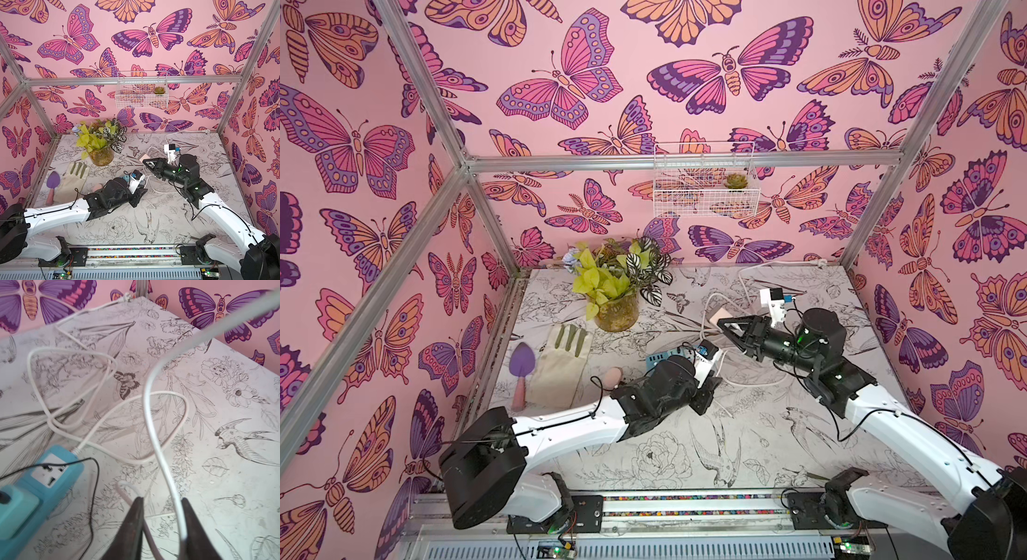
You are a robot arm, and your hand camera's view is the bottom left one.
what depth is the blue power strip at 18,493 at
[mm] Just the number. 177
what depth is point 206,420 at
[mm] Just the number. 322
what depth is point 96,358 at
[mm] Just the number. 410
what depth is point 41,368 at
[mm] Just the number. 381
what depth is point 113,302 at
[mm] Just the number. 581
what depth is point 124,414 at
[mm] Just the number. 324
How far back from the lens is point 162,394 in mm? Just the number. 357
